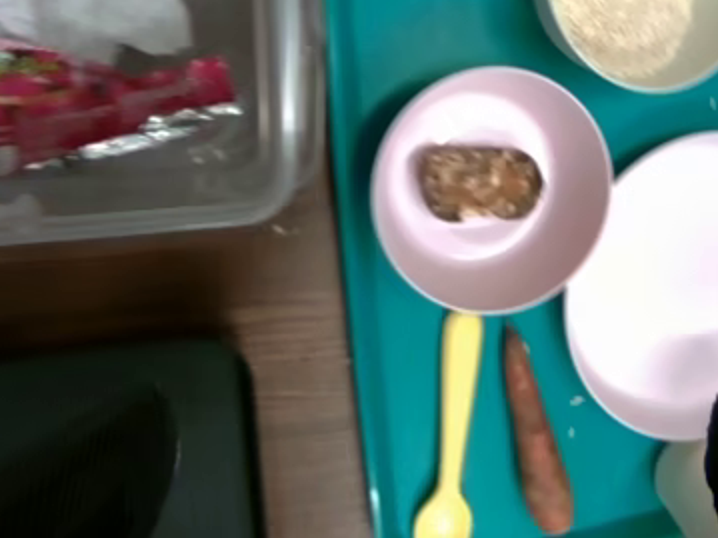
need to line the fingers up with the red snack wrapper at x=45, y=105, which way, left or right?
left

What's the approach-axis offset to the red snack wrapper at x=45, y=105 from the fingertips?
19 centimeters

